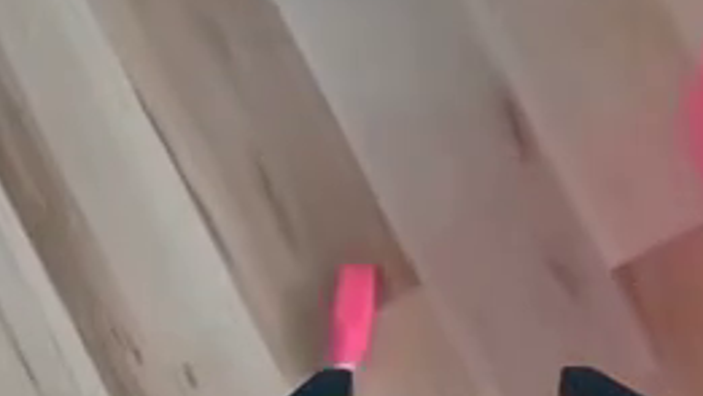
Input: What depth would a depth sensor at the camera report for the point at column 389, row 95? Reply in plain English.
Output: The estimated depth of the point at column 389, row 95 from the camera is 9.2 inches.
Input: What depth would a depth sensor at the camera report for the point at column 1, row 383? Reply in plain English.
Output: The estimated depth of the point at column 1, row 383 from the camera is 9.4 inches.
Input: What depth would a depth sensor at the camera report for the point at column 219, row 262? Reply in plain English.
Output: The estimated depth of the point at column 219, row 262 from the camera is 9.2 inches.
Input: What depth would a depth sensor at the camera report for the point at column 313, row 33? Reply in plain English.
Output: The estimated depth of the point at column 313, row 33 from the camera is 9.3 inches.
